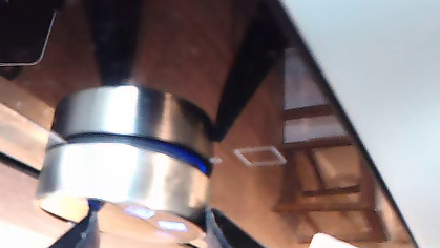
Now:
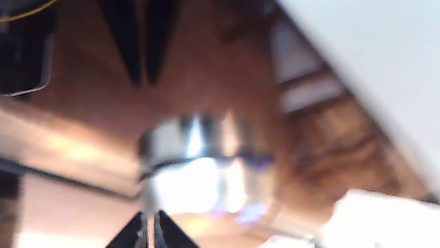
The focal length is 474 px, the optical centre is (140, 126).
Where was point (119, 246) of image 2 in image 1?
on the gripper
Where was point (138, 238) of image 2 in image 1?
on the gripper
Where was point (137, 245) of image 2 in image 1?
on the gripper
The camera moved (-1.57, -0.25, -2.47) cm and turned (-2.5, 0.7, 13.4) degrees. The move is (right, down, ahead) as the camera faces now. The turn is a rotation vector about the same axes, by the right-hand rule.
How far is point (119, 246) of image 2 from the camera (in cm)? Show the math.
Same point in image 1: it moves with the camera, so can't triangulate
Depth by eye ≈ 10.7 cm
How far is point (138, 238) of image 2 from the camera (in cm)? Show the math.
Same point in image 1: it moves with the camera, so can't triangulate
Depth by eye ≈ 11.1 cm
